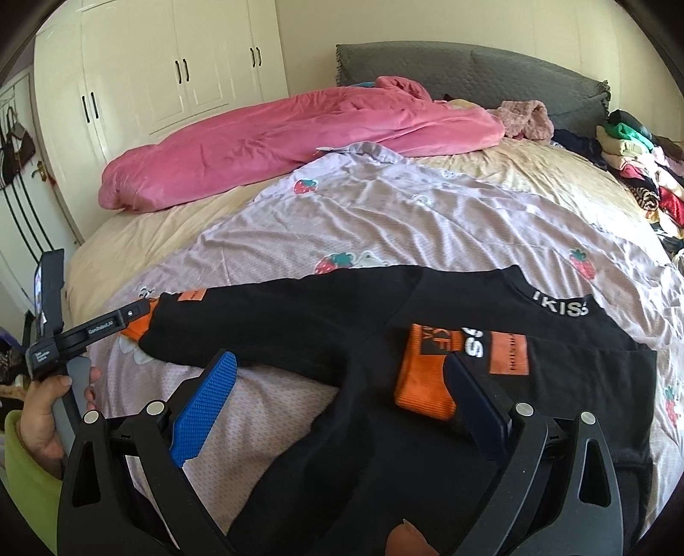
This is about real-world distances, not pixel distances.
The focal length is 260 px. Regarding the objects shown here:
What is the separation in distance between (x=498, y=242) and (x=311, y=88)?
262.5 centimetres

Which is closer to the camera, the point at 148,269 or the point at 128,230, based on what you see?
the point at 148,269

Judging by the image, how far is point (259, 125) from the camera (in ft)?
2.778

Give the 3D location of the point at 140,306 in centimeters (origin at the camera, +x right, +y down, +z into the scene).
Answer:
(-21.6, 2.8, 22.4)

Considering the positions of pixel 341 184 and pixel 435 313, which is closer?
pixel 435 313

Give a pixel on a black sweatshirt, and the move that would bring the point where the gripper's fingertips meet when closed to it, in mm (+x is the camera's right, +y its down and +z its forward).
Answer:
(428, 427), offset (68, 79, 46)

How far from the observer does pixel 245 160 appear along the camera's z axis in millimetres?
675

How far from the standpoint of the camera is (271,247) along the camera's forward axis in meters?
0.381

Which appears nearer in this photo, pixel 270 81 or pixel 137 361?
pixel 137 361

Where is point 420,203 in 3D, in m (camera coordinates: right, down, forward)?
(0.136, -0.130, 0.418)

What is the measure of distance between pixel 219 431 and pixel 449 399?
7.66 inches

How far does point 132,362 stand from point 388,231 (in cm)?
39.7

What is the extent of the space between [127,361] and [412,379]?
33.7 centimetres

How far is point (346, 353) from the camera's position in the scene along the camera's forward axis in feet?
0.706

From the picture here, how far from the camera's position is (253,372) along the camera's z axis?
22.7 cm

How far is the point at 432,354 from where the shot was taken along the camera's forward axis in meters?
0.218

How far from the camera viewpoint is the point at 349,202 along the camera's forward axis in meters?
0.466

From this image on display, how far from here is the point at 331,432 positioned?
0.572 feet
